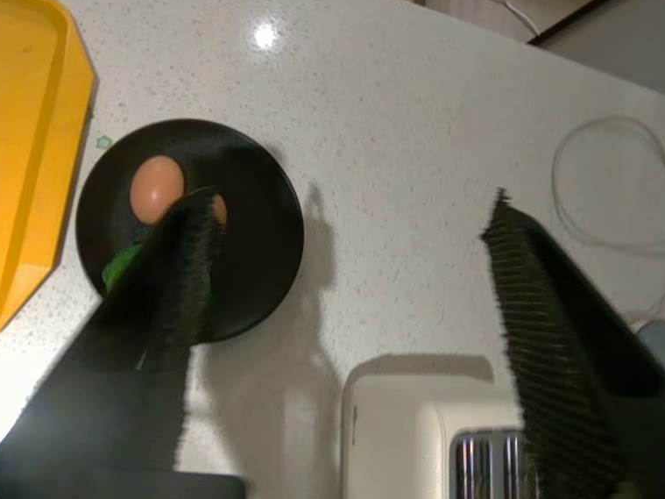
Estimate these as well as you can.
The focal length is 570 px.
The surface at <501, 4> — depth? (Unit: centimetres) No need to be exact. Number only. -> 185
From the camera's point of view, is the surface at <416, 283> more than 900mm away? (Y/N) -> N.
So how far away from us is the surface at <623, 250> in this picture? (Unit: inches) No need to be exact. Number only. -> 28
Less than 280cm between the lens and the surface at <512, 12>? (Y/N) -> Y.
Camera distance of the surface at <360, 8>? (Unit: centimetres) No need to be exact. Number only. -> 61
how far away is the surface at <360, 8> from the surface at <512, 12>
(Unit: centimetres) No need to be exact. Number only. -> 146
